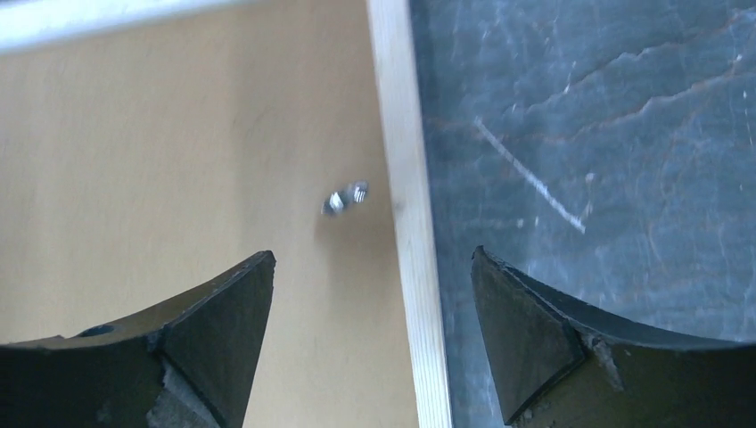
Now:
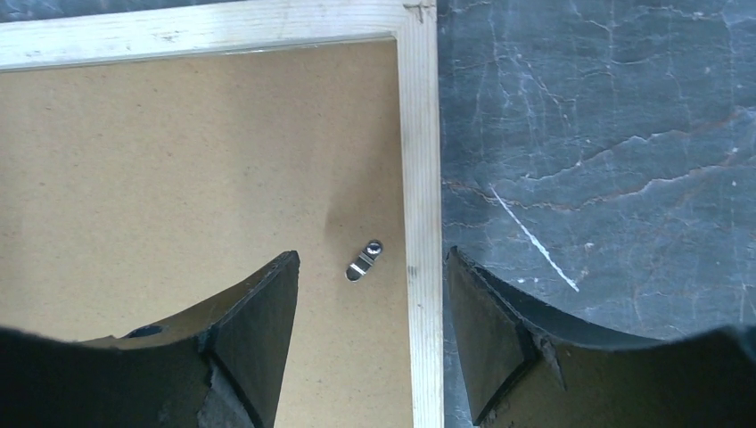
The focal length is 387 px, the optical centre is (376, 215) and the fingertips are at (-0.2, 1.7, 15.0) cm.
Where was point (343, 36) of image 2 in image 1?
out of view
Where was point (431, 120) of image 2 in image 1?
[407, 60]
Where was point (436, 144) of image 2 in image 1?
[414, 87]
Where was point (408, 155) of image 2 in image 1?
[386, 99]
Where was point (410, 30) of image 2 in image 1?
out of view
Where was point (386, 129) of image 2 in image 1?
[362, 66]
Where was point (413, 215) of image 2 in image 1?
[396, 158]
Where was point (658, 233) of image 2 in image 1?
[666, 157]
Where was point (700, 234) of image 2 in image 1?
[714, 155]
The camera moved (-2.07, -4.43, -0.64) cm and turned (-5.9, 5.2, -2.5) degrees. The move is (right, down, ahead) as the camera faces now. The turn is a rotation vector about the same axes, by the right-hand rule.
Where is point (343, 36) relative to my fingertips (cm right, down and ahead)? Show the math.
In image 1: out of view, so can't triangulate
Depth by eye ≈ 14.6 cm
Right of the camera = (x − centre x) × depth / focal length = (343 − 376) × 14.6 / 387 = -1.2 cm
Down from the camera = (y − centre y) × depth / focal length = (36 − 215) × 14.6 / 387 = -6.8 cm
From the fingertips = (right, down, depth) − fingertips = (-1.2, -6.8, 14.6) − (-0.2, 1.7, 15.0) = (-1.0, -8.5, -0.4) cm
Is that point where the fingertips would close? no
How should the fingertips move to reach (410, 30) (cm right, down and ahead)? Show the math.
In image 1: out of view, so can't triangulate
Depth by eye ≈ 14.2 cm
Right of the camera = (x − centre x) × depth / focal length = (410 − 376) × 14.2 / 387 = 1.2 cm
Down from the camera = (y − centre y) × depth / focal length = (30 − 215) × 14.2 / 387 = -6.8 cm
From the fingertips = (right, down, depth) − fingertips = (1.2, -6.8, 14.2) − (-0.2, 1.7, 15.0) = (1.4, -8.5, -0.8) cm
Is that point where the fingertips would close? no
